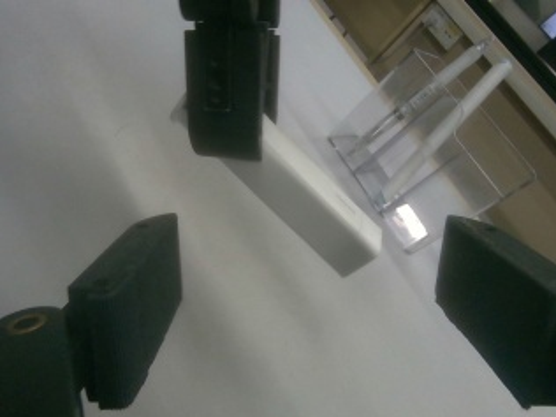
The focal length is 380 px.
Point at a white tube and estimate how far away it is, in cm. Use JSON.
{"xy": [498, 73], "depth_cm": 29.6}
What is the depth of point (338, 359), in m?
0.210
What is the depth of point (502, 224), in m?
1.586
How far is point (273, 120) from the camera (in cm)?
15.1
